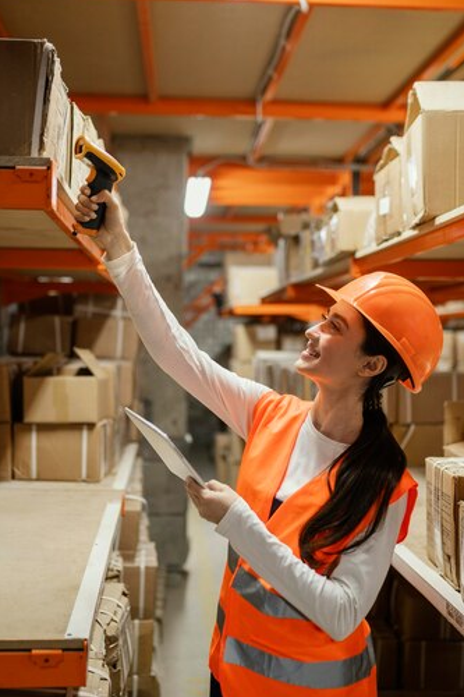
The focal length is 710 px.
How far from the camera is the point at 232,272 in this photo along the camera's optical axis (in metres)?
8.66

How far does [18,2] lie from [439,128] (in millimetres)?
2740

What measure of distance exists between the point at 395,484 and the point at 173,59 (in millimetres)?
4012

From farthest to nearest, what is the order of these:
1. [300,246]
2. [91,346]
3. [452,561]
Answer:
[300,246]
[91,346]
[452,561]

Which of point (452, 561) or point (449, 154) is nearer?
point (452, 561)

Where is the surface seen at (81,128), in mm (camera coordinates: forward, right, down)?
(2709, -567, -825)

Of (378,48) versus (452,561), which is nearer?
(452,561)

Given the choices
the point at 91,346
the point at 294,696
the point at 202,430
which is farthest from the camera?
the point at 202,430

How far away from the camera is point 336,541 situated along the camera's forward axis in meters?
1.79

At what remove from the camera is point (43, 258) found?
135 inches

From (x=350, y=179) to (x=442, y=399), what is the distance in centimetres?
394

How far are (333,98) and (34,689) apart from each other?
16.2 feet

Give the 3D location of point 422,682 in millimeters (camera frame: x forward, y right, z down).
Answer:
(3705, 1007, 1759)

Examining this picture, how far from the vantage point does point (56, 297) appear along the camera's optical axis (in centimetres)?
490

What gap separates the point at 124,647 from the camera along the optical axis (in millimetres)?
2802

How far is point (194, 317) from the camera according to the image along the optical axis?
15522mm

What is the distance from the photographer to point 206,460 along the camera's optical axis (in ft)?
44.5

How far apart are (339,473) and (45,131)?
4.19 ft

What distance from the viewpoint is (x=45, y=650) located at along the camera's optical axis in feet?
5.52

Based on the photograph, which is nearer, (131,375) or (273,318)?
(131,375)

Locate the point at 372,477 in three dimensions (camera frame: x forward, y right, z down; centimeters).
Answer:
(182, 36, 33)

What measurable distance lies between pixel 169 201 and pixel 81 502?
13.8 ft

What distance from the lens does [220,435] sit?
930cm
